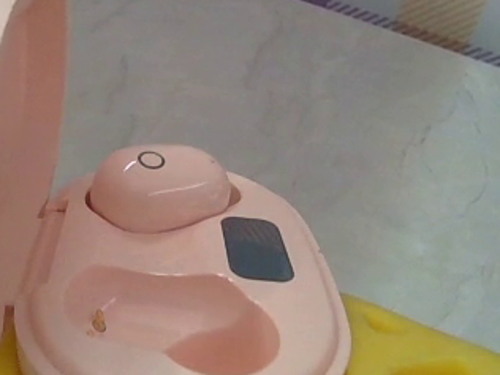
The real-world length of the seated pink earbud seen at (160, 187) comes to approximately 2.0 cm.
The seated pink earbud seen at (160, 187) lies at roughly 8.6 cm from the camera.
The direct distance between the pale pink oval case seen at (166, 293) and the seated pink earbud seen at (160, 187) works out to 1.7 cm.
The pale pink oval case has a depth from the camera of 7.2 cm.
